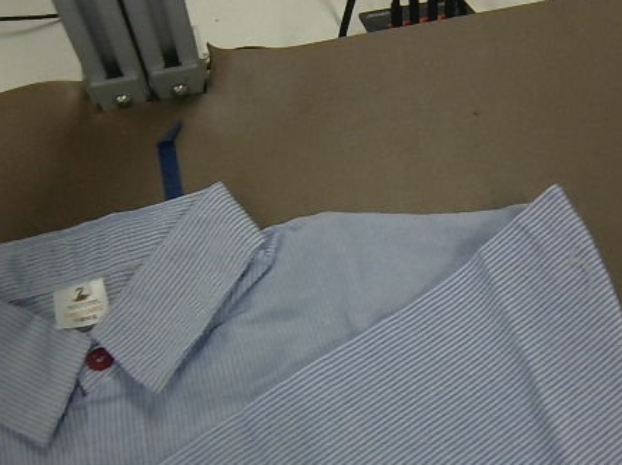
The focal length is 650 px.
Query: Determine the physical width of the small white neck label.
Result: 2.6 cm
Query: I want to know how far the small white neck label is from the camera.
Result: 33.1 cm
